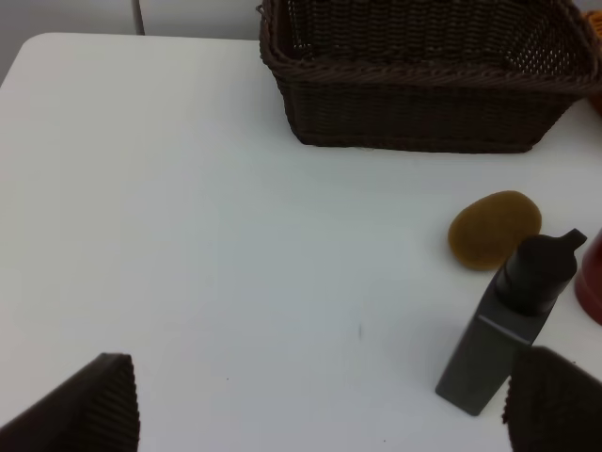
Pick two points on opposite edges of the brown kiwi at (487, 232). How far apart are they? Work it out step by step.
Physical size ≈ 7.9 cm
Opposite edges: (456, 260), (527, 198)
Size in the image = √((527 − 456)² + (260 − 198)²) = 94 px
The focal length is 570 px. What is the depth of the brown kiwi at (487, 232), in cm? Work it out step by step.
Depth = focal length × physical size ÷ size in the image = 570 × 7.9 ÷ 94 = 47.9 cm
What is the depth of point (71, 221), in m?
0.53
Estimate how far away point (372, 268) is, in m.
0.51
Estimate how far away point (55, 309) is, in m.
0.47
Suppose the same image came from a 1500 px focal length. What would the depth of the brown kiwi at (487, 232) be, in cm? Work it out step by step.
Depth = focal length × physical size ÷ size in the image = 1500 × 7.9 ÷ 94 = 126.1 cm
